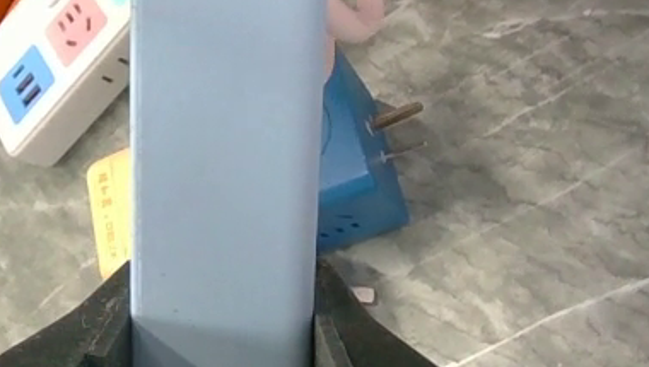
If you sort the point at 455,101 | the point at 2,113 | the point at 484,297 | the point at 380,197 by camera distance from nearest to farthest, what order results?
the point at 380,197
the point at 484,297
the point at 455,101
the point at 2,113

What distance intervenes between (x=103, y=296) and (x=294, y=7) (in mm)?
55

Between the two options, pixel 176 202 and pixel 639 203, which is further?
pixel 639 203

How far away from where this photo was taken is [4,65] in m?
0.389

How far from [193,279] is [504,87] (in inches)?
8.60

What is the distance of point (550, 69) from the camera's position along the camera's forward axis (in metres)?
0.291

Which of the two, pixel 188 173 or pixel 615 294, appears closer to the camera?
pixel 188 173

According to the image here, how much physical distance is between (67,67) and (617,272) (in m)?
0.269

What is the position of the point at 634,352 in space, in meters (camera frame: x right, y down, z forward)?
(0.103, 0.057, 0.257)

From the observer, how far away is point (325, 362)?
3.78 inches

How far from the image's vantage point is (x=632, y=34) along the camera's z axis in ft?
0.921

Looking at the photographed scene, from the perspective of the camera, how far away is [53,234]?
388 mm

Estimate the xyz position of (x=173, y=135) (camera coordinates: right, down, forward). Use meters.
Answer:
(-0.021, -0.006, 0.099)

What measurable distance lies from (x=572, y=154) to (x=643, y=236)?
38mm

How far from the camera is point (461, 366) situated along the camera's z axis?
0.281m

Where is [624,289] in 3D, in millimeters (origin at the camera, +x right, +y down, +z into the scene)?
(102, 36, 263)

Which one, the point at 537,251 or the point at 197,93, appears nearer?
the point at 197,93

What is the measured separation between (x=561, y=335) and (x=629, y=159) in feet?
0.219

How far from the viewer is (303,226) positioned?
0.104m

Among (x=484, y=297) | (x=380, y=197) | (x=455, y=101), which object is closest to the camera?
(x=380, y=197)

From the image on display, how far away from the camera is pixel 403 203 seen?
0.298 meters

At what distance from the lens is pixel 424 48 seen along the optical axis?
1.039 ft
